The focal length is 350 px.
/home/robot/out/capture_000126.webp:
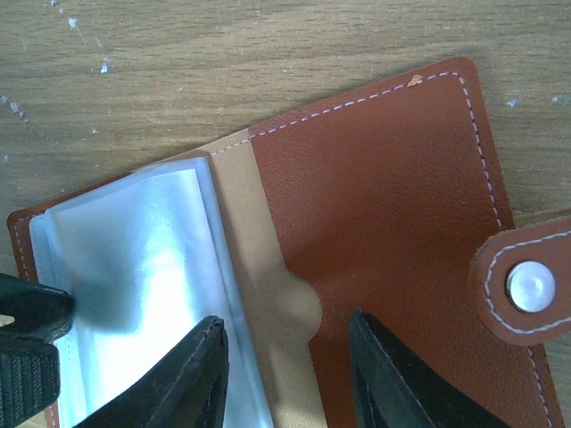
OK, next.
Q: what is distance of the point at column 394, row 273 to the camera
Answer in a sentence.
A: I'd estimate 9.3 cm.
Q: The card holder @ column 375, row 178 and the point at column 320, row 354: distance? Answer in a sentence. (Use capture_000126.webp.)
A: My estimate is 5.3 cm.
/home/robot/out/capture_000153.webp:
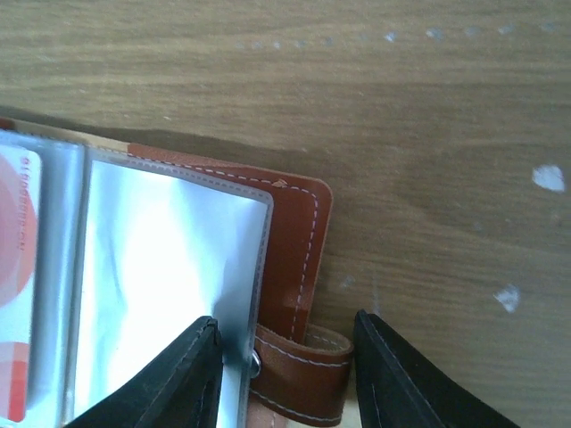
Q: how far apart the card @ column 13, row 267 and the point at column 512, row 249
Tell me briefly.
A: Straight line: 13.8 cm.
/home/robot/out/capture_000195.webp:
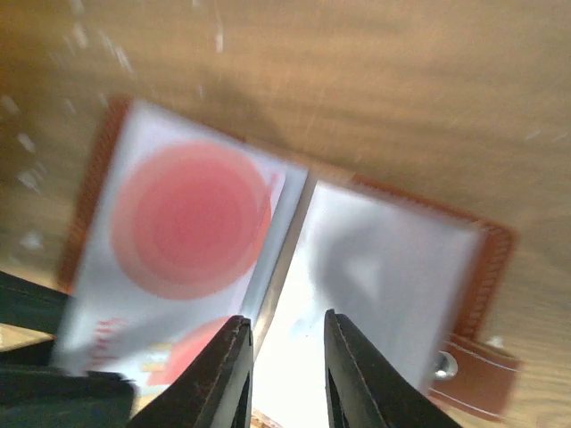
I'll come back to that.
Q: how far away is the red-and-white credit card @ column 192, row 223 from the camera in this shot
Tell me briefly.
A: Approximately 12.9 cm.
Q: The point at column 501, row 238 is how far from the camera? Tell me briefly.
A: Maybe 13.0 cm.
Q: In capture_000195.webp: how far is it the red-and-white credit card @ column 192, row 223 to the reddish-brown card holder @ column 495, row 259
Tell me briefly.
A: Estimated: 11.4 cm.
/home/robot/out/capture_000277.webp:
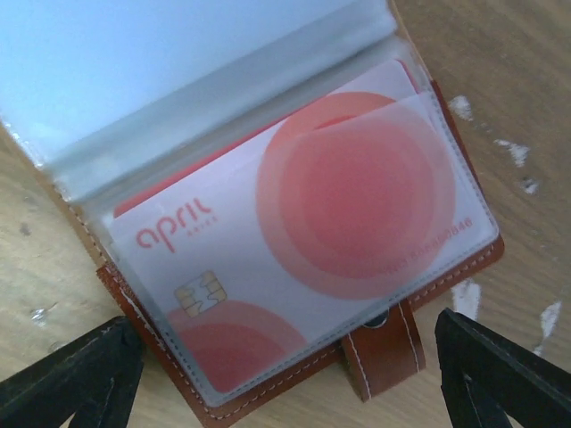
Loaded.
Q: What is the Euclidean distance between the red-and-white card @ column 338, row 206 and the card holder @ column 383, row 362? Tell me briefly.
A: About 5.0 cm, straight-line.
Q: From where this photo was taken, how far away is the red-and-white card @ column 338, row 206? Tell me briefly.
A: About 9.1 cm.
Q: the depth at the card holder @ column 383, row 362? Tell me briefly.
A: About 10.3 cm from the camera.
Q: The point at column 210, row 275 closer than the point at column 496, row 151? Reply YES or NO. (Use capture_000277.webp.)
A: YES
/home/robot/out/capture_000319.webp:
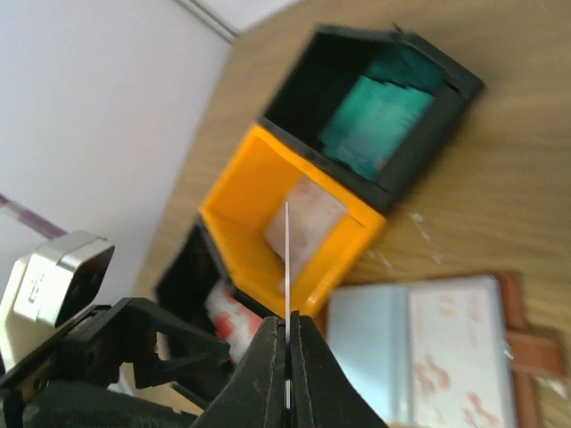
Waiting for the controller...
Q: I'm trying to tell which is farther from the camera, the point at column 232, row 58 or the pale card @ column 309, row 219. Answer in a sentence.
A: The more distant is the point at column 232, row 58.
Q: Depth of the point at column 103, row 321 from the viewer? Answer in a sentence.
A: It's roughly 22.6 cm from the lens.
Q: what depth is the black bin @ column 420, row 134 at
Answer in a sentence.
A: Its depth is about 26.5 cm.
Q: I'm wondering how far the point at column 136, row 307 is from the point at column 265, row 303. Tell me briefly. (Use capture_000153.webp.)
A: approx 3.9 cm
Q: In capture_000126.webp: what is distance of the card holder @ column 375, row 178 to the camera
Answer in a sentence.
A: It's about 9.2 cm away.
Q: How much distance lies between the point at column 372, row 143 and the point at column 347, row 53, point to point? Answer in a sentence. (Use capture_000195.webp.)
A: I'd say 3.6 cm.
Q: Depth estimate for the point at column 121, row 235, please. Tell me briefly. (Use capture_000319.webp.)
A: Estimated at 71.2 cm.
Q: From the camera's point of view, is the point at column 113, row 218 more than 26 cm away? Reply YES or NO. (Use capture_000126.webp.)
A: NO
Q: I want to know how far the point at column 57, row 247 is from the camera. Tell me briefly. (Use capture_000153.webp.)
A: Somewhere near 10.1 cm.
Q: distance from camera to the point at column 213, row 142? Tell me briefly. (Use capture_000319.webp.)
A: About 66.2 cm.
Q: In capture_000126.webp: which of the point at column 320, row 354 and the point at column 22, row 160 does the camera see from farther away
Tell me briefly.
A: Looks like the point at column 22, row 160.
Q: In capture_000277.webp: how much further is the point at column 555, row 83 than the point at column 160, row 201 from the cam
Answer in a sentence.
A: That's about 2.4 cm.
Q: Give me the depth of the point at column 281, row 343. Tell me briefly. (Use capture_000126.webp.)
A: Close to 10.5 cm.
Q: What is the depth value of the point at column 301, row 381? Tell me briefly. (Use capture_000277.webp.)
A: Maybe 10.2 cm.
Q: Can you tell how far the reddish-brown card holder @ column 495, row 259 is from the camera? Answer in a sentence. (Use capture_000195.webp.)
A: It's roughly 13.0 cm from the lens.
